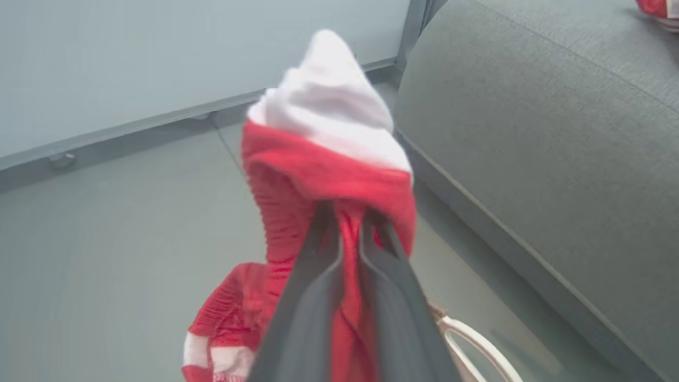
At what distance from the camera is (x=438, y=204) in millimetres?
651

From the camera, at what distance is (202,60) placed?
583 millimetres

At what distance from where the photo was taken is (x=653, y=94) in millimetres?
305

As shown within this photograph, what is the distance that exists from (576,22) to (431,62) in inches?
7.09

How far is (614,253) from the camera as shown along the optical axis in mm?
355

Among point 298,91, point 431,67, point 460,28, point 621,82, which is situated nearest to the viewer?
point 298,91

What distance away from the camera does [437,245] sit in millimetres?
595

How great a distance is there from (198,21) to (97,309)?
1.415ft

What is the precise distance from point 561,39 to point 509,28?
0.197ft

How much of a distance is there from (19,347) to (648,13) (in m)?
0.830

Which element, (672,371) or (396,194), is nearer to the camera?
(396,194)

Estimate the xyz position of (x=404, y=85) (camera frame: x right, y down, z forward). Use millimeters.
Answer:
(102, -167, 549)

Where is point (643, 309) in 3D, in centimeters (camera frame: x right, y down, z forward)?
(31.7, 12.4, 34.7)

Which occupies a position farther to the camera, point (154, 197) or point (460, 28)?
point (154, 197)

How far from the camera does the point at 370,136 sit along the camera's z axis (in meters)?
0.085

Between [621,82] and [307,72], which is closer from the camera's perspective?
[307,72]

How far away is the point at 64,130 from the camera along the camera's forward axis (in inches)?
21.15

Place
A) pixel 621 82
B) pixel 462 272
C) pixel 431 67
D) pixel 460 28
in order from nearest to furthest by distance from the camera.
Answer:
pixel 621 82, pixel 460 28, pixel 431 67, pixel 462 272

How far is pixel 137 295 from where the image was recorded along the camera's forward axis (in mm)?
491

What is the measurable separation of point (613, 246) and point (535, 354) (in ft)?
0.726

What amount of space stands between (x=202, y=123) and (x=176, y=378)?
47.9cm

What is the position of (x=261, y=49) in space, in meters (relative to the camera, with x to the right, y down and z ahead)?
(-0.138, -0.253, 0.631)

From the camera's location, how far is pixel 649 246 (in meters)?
0.323
